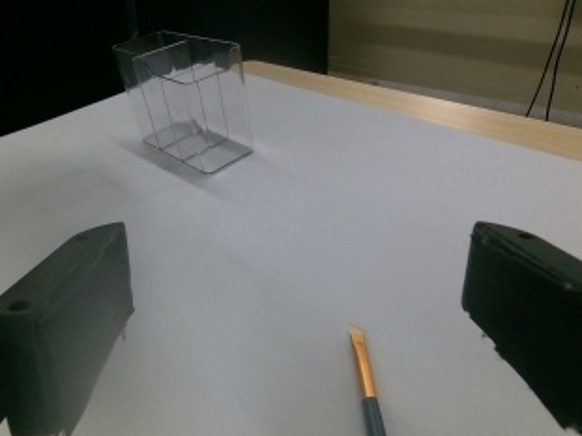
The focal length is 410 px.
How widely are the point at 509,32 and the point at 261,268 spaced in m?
1.344

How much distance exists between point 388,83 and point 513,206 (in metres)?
1.377

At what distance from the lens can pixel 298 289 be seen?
247mm

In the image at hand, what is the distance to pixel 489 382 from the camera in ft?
0.634

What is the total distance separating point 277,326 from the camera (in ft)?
0.743

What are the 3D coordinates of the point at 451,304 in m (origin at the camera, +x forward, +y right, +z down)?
(0.231, 0.088, 0.048)

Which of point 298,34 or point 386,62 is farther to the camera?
point 386,62

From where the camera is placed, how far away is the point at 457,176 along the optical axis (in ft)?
1.078

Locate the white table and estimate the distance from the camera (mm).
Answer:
(315,225), 295 mm

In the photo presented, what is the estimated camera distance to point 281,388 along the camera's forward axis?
0.646 feet

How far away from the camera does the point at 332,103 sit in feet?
1.526

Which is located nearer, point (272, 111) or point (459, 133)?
point (459, 133)

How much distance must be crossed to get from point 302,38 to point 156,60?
0.990 meters

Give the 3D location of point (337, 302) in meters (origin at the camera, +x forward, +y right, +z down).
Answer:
(0.237, 0.027, 0.049)

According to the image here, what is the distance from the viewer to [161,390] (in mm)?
200

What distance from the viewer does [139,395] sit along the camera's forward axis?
19.8cm

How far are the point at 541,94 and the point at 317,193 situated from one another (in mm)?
1277
